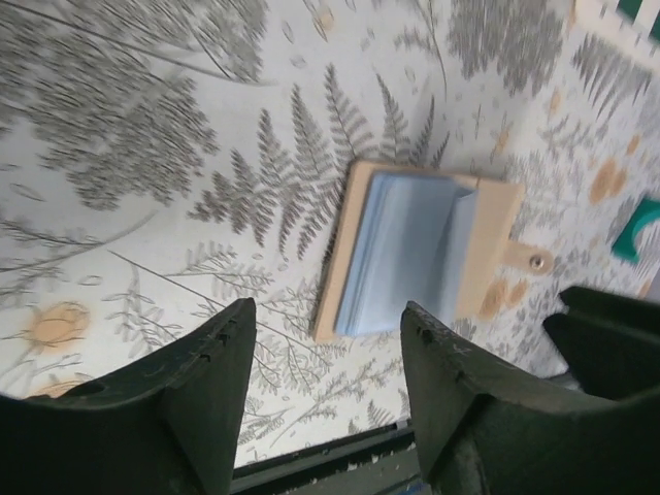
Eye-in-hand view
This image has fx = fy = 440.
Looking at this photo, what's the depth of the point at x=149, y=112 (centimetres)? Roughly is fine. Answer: around 16 centimetres
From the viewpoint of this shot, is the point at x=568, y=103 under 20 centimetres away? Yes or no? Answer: no
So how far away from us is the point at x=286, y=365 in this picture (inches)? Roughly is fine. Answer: around 10 inches
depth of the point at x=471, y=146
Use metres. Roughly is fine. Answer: around 0.28 metres
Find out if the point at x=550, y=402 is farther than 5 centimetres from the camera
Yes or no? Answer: yes
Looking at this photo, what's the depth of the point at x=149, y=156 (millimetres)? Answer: around 163 millimetres
